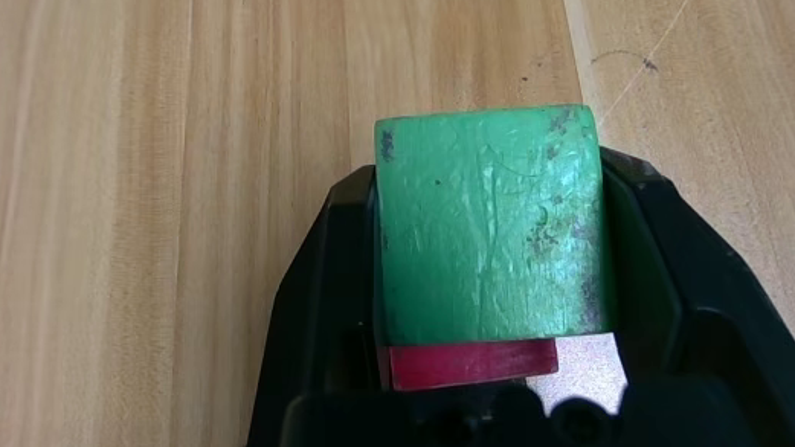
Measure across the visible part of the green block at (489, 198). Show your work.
Physical size ≈ 4.0 cm
Opposite edges: (483, 111), (500, 339)
Size in pixels = √((500 - 483)² + (339 - 111)²) = 229 px
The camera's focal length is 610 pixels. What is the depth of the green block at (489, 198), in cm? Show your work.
Distance from the camera = focal length · physical size / size in pixels = 610 · 4.0 / 229 = 10.7 cm
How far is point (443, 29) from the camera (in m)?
0.216
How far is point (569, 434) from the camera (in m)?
0.061
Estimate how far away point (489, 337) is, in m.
0.101
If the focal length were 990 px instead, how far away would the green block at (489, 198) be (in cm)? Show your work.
Distance from the camera = focal length · physical size / size in pixels = 990 · 4.0 / 229 = 17.3 cm
